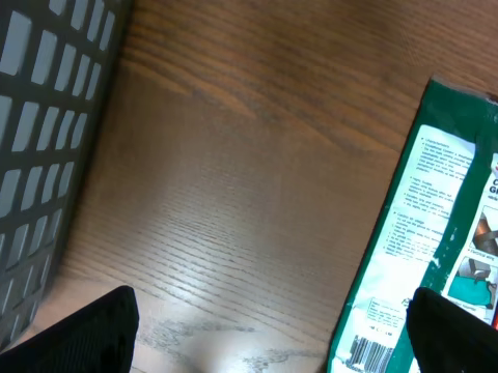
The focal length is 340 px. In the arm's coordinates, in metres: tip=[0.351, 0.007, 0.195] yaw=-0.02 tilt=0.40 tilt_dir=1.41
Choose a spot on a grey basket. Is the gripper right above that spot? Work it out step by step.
Grey basket: at (26, 51)
Where the gripper would land: (254, 209)
Error right in the image ~ -0.108 m
Error up in the image ~ 0.090 m
Image right, in the arm's axes = (cos(yaw), sin(yaw)) = (cos(-0.02), sin(-0.02)) = (1.000, -0.020)
Image up, in the arm's axes = (-sin(yaw), cos(yaw)) = (0.020, 1.000)
Move = error right * image right + error up * image up = -0.108 * (1.000, -0.020) + 0.090 * (0.020, 1.000) = (-0.106, 0.092) m
Goal = tip + move = (0.351, 0.007) + (-0.106, 0.092) = (0.245, 0.099) m
Distance to move = sqrt((-0.106)**2 + 0.092**2) = 0.140 m
Lined up (within 0.02 m)? 0.140 >= 0.02, so no
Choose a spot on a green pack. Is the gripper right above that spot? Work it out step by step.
Green pack: at (478, 160)
Where the gripper would land: (254, 209)
Error right in the image ~ 0.193 m
Error up in the image ~ 0.047 m
Image right, in the arm's axes = (cos(yaw), sin(yaw)) = (cos(-0.02), sin(-0.02)) = (1.000, -0.020)
Image up, in the arm's axes = (-sin(yaw), cos(yaw)) = (0.020, 1.000)
Move = error right * image right + error up * image up = 0.193 * (1.000, -0.020) + 0.047 * (0.020, 1.000) = (0.194, 0.043) m
Goal = tip + move = (0.351, 0.007) + (0.194, 0.043) = (0.545, 0.050) m
Distance to move = sqrt(0.194**2 + 0.043**2) = 0.199 m
Lined up (within 0.02 m)? 0.199 >= 0.02, so no
